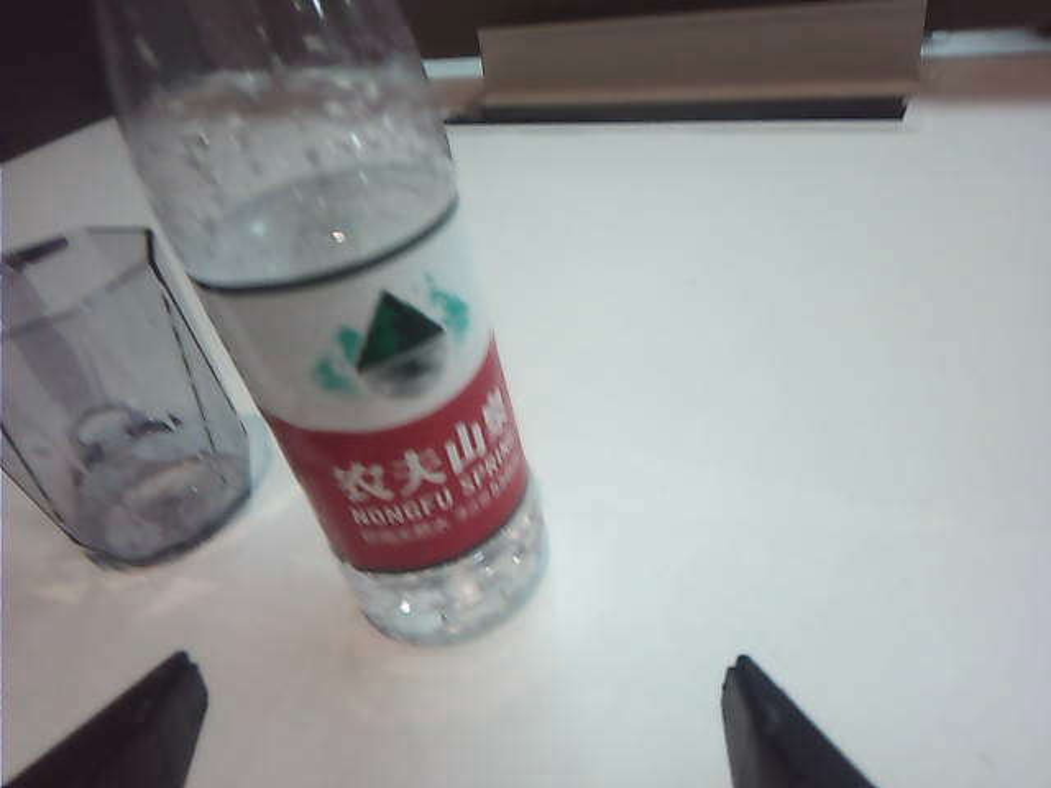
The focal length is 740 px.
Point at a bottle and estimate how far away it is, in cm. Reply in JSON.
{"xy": [283, 130], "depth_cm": 13.7}
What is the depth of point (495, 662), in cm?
21.5
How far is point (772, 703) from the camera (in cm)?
9.0
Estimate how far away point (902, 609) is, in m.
0.21
